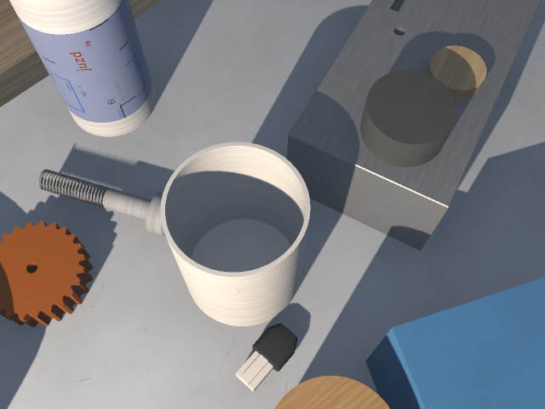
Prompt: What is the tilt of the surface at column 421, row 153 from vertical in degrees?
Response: 0°

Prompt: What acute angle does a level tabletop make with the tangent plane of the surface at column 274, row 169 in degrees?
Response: 90°

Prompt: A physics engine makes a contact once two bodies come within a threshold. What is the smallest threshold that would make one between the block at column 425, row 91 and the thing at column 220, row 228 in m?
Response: 0.025 metres

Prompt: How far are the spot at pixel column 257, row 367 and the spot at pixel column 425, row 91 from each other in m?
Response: 0.154 metres

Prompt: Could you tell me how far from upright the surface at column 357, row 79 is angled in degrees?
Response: 90°

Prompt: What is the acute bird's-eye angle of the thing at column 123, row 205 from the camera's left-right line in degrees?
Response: 17°

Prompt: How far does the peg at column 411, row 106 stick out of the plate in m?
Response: 0.020 metres

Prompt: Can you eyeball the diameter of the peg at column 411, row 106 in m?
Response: 0.042 metres

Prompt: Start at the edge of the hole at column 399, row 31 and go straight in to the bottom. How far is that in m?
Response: 0.006 metres

